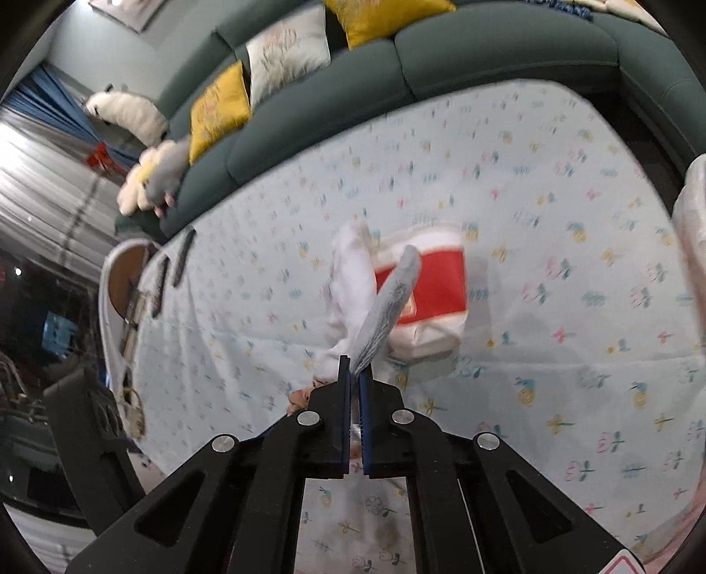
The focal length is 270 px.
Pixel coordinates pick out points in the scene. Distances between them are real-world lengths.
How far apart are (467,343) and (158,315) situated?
26.74 inches

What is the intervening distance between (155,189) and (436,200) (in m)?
1.401

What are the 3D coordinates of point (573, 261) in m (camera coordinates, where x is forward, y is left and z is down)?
(0.163, -0.171, -0.028)

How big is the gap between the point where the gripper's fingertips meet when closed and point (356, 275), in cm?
7.1

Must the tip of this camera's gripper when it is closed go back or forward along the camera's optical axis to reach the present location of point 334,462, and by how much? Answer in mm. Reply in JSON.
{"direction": "back", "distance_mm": 64}

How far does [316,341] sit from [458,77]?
712mm

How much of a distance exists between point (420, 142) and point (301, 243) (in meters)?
0.196

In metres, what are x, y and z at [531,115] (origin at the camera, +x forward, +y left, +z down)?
(0.219, -0.209, -0.215)

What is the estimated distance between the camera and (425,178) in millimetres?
268

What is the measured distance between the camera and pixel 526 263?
18.6 cm

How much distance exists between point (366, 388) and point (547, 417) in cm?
14.4

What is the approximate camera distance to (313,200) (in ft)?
1.166

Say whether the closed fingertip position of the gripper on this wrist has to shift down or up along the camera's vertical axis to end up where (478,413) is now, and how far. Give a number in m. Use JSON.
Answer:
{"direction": "down", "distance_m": 0.047}

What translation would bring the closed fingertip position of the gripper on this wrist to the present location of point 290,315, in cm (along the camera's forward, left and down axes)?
(17.1, 7.3, -1.6)

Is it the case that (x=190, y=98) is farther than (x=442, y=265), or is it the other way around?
(x=190, y=98)

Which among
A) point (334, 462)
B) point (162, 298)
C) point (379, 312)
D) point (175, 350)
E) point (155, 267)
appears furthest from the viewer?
point (155, 267)

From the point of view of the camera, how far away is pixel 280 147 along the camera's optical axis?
30.46 inches

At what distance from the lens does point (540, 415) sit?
144mm

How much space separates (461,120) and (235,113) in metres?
1.095

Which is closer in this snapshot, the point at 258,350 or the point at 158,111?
the point at 258,350

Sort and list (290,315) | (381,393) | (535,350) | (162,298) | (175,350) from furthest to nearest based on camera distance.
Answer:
(162,298), (175,350), (290,315), (535,350), (381,393)

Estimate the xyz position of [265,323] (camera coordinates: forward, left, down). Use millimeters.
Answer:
(318, 107, 31)

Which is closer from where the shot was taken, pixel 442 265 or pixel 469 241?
pixel 442 265

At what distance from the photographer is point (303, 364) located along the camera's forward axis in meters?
0.267

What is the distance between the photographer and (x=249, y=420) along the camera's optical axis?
0.279 metres

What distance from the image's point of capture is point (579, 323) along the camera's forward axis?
14.9cm

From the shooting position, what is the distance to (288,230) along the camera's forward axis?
36.1cm
